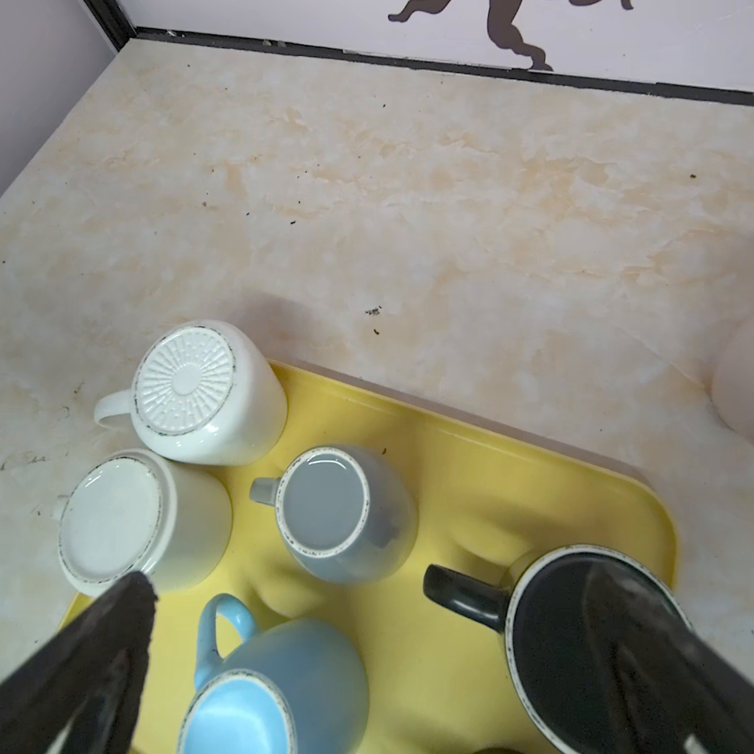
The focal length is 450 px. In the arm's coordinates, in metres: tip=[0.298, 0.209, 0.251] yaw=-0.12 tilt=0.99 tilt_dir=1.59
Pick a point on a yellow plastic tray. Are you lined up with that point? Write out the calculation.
Yellow plastic tray: at (507, 497)
Where the gripper would land if lowered straight down: (433, 604)
Offset right in the picture ≈ 0.050 m
Offset up in the picture ≈ 0.062 m
Picture right, in the arm's axes = (cos(yaw), sin(yaw)) = (cos(-0.12), sin(-0.12)) = (0.993, -0.120)
Picture up, in the arm's axes = (-sin(yaw), cos(yaw)) = (0.120, 0.993)
Move = offset right * picture right + offset up * picture up = 0.050 * (0.993, -0.120) + 0.062 * (0.120, 0.993) = (0.057, 0.056) m
Target = tip + move = (0.298, 0.209) + (0.057, 0.056) = (0.355, 0.265) m
Length of the move = sqrt(0.057^2 + 0.056^2) = 0.080 m
Lined up (within 0.02 m)? 0.080 >= 0.02, so no
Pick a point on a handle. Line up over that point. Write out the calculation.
Handle: at (223, 606)
Where the gripper would land if lowered straight down: (433, 604)
Offset right in the picture ≈ -0.140 m
Offset up in the picture ≈ -0.002 m
Picture right, in the arm's axes = (cos(yaw), sin(yaw)) = (cos(-0.12), sin(-0.12)) = (0.993, -0.120)
Picture up, in the arm's axes = (-sin(yaw), cos(yaw)) = (0.120, 0.993)
Move = offset right * picture right + offset up * picture up = -0.140 * (0.993, -0.120) + (-0.002) * (0.120, 0.993) = (-0.139, 0.015) m
Target = tip + move = (0.298, 0.209) + (-0.139, 0.015) = (0.159, 0.224) m
Length of the move = sqrt((-0.139)^2 + 0.015^2) = 0.140 m
Lined up to begin with (within 0.02 m)? 0.140 >= 0.02, so no
